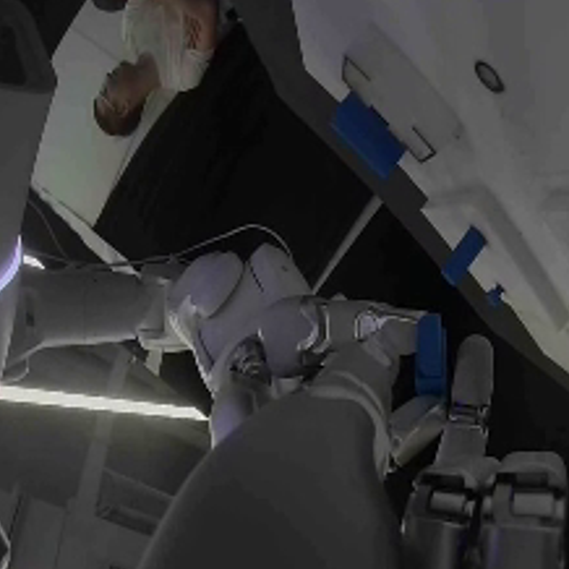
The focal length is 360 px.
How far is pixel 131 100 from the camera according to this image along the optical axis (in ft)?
4.615

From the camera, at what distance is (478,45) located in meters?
0.105

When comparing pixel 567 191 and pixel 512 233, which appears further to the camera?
pixel 512 233

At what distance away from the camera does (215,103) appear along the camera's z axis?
1461 mm

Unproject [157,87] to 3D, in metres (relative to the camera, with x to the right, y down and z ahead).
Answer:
(-0.539, -0.672, 1.448)

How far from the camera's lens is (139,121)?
5.067 feet

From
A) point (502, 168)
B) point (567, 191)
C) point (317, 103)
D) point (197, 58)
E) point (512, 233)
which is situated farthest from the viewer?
point (197, 58)

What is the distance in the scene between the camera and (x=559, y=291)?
0.194 metres

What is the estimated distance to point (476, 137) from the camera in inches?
6.70

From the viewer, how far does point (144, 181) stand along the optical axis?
159.5 centimetres

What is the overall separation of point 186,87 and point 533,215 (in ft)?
4.971

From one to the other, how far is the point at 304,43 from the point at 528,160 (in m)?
0.219

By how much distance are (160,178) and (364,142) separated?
1465 millimetres

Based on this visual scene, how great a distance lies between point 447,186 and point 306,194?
1.160m

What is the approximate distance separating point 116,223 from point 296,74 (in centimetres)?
147.2

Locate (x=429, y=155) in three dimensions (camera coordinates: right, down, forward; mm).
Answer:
(78, -63, 192)

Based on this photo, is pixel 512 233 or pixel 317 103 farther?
pixel 317 103

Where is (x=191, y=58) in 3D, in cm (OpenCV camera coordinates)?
(-37.8, -71.0, 134.5)

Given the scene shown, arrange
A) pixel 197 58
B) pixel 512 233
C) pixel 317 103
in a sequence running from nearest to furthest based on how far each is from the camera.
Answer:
1. pixel 512 233
2. pixel 317 103
3. pixel 197 58

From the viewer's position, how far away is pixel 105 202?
66.10 inches

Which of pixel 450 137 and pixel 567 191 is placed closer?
pixel 567 191

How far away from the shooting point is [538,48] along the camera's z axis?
0.259 feet

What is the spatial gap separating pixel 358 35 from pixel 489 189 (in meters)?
0.108
